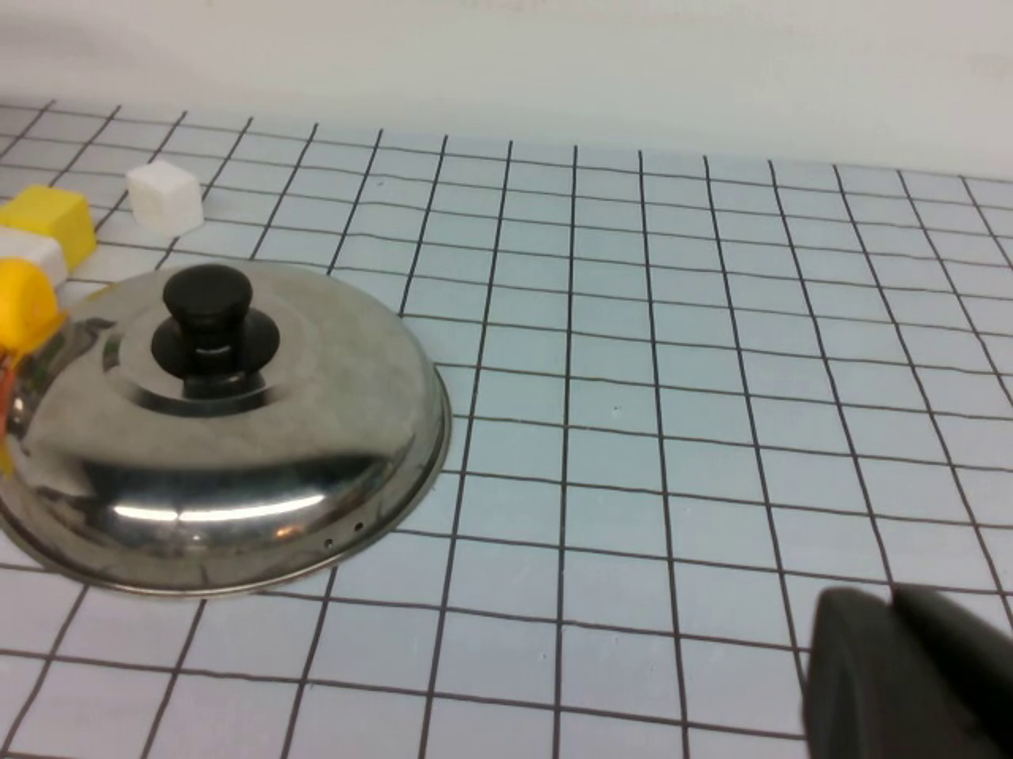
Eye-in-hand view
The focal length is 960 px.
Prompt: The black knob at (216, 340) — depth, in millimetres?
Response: roughly 409 millimetres

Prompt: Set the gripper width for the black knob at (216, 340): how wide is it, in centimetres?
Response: roughly 4.6 centimetres

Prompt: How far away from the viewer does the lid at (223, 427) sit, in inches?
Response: roughly 15.7 inches

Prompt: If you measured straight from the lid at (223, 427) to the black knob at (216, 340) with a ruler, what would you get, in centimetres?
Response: roughly 3.8 centimetres

